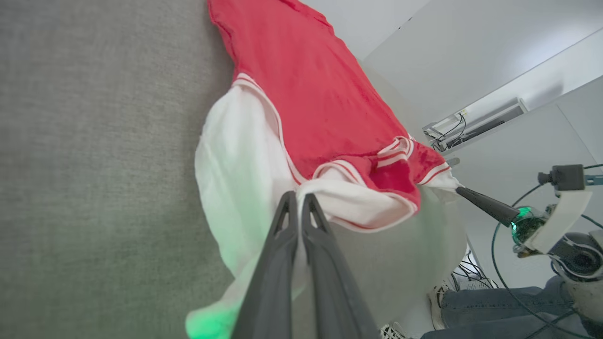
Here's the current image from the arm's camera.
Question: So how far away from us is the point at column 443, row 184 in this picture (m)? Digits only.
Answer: 0.359

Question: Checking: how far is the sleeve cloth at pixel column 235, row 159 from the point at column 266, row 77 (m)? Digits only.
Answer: 0.110

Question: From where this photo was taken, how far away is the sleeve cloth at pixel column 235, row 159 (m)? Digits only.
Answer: 0.131

